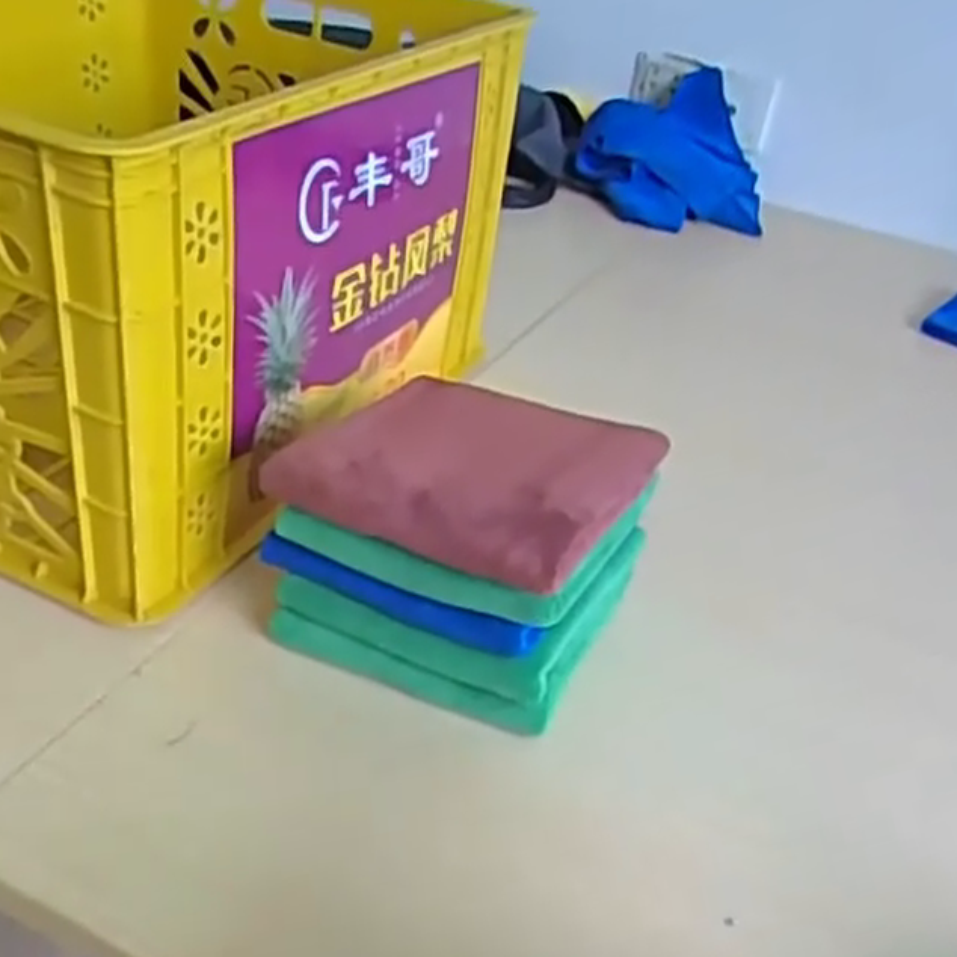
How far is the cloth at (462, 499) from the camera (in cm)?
62.8
